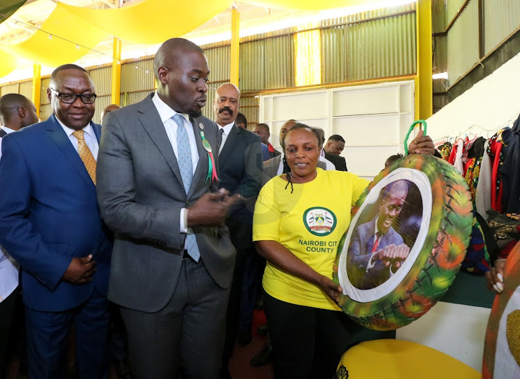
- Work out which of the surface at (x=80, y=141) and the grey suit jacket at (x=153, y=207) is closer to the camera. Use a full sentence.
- Of the grey suit jacket at (x=153, y=207) and the surface at (x=80, y=141), the one nearer the lens is the grey suit jacket at (x=153, y=207).
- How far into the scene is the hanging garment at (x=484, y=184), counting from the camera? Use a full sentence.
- The distance from the camera to the hanging garment at (x=484, y=184) is 10.3ft.
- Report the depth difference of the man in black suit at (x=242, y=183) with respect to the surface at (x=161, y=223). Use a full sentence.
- Behind the surface at (x=161, y=223), at a greater camera distance, sits the man in black suit at (x=242, y=183), by 2.3ft.
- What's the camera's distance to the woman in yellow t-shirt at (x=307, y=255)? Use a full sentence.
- The woman in yellow t-shirt at (x=307, y=255) is at a depth of 5.6ft.
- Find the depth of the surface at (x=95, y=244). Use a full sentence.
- From the viewpoint of this photo, the surface at (x=95, y=244) is 5.7ft away.
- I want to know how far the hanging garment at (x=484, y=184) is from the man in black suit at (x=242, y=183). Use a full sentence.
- A straight line from the hanging garment at (x=484, y=184) to the man in black suit at (x=242, y=183) would be 6.6ft long.
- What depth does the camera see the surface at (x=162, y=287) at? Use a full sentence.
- The surface at (x=162, y=287) appears at a camera distance of 4.9ft.
